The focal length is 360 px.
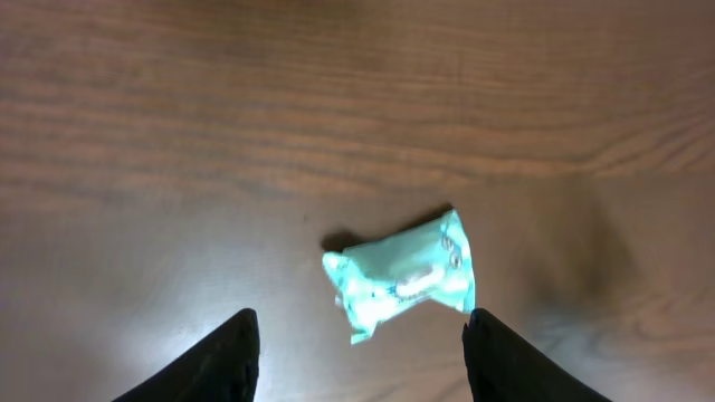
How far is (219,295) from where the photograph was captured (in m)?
0.254

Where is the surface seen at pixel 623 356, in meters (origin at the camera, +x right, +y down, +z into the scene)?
(0.323, 0.190, 0.440)

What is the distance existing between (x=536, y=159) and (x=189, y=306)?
317mm

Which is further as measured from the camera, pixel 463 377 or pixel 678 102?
pixel 678 102

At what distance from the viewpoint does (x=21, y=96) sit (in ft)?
0.650

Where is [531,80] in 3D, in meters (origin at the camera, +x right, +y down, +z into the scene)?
(0.152, -0.108, 0.322)

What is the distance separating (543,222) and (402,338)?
0.178 meters

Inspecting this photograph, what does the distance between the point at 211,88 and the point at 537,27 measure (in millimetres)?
277

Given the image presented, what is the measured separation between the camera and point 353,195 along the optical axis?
278 millimetres

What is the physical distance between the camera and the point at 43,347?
0.222 meters

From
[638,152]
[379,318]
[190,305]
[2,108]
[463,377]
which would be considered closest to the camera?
[2,108]

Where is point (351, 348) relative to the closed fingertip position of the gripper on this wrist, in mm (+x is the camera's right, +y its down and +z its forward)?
(-6, 89, 205)

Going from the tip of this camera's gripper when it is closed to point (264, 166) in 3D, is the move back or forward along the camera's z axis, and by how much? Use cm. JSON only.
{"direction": "forward", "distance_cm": 15.6}

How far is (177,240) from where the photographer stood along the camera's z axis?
0.239 meters

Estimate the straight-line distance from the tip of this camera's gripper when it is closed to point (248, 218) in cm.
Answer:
17.7

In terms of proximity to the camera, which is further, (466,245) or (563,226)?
(563,226)

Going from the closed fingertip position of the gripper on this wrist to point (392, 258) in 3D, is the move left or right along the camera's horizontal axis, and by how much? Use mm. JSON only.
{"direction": "right", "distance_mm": 26}

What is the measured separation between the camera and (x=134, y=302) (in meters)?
0.236

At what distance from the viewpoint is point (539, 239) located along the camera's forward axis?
0.355 m

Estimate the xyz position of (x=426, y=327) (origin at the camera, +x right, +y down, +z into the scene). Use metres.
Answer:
(0.059, 0.113, 0.324)

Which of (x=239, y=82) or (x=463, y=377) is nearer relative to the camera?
(x=239, y=82)

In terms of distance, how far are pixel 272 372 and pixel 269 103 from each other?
0.201 m

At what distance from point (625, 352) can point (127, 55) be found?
1.908ft

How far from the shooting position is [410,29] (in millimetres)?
273

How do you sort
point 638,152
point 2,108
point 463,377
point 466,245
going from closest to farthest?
point 2,108 → point 466,245 → point 463,377 → point 638,152

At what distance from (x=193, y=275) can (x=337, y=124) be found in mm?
145

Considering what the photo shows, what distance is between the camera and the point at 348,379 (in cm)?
30.3
